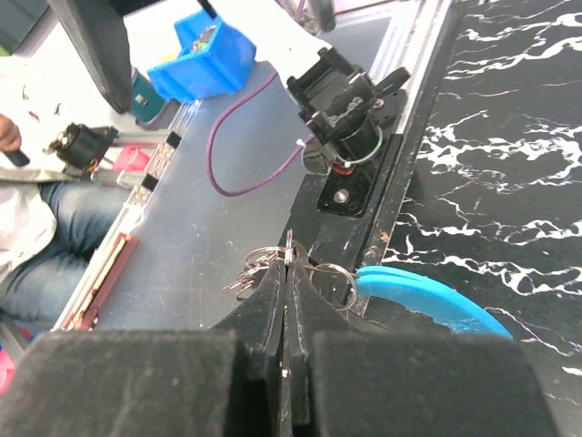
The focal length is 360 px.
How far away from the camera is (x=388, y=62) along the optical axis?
54.0 centimetres

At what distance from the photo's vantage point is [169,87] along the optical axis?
31.78 inches

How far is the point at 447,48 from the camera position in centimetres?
49.2

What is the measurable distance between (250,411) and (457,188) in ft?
1.299

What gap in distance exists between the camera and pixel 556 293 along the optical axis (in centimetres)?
30.2

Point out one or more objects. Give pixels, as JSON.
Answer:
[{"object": "keyring", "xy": [320, 273]}]

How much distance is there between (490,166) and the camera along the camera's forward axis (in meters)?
0.383

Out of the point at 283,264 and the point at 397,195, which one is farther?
the point at 397,195

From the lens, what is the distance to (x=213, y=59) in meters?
0.674

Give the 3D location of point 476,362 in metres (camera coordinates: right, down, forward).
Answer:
(0.016, 0.012, 0.031)

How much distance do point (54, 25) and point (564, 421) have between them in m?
2.292

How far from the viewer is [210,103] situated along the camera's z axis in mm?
789

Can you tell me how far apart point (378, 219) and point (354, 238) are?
0.038 m

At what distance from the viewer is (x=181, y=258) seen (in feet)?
1.957

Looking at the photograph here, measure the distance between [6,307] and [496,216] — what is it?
41.31 inches

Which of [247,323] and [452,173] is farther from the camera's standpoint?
[452,173]

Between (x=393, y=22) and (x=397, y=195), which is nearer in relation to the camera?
(x=397, y=195)

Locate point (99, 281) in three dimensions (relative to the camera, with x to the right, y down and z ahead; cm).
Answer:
(-34.1, 10.6, 62.9)
